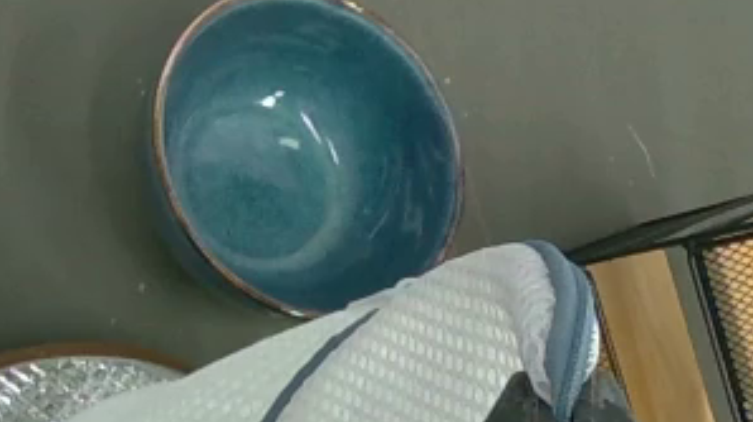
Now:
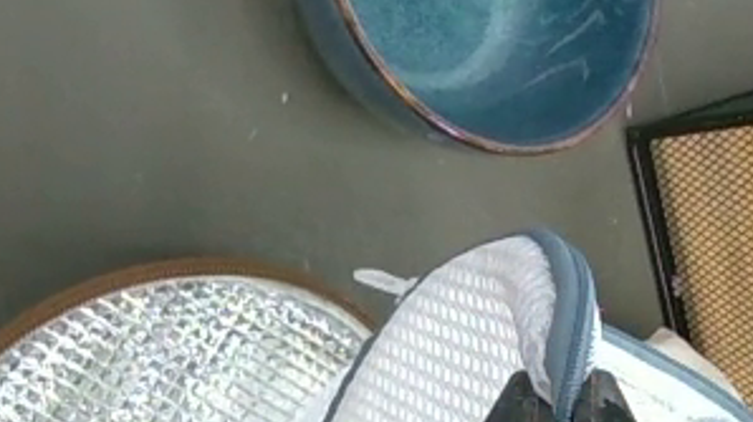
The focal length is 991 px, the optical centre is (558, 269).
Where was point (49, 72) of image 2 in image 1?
out of view
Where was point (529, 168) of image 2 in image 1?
hidden
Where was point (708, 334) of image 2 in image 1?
out of view
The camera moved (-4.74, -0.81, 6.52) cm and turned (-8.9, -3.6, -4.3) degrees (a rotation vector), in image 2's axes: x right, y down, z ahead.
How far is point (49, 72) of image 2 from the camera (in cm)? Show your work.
Match in image 1: out of view, so can't triangulate
Depth ≈ 29.6 cm
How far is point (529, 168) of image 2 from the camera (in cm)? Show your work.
Match in image 1: hidden, so can't triangulate
Depth ≈ 41.6 cm
